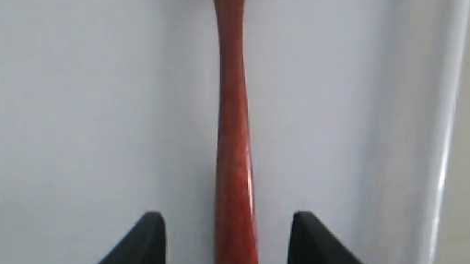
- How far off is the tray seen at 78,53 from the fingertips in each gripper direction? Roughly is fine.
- left: 0.06 m, then up: 0.04 m, then forward: 0.08 m
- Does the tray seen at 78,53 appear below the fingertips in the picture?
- no
